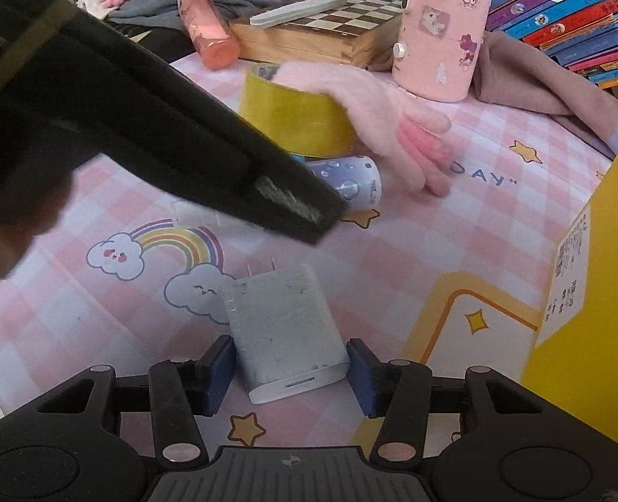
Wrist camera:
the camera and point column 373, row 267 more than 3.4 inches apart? Yes.
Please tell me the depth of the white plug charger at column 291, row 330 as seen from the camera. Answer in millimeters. 132 millimeters.
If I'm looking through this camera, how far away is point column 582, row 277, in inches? 5.8 inches.
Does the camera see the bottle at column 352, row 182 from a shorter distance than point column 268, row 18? Yes.
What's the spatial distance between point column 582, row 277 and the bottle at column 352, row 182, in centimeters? 13.6 centimeters.
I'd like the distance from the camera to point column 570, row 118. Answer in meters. 0.338 meters.
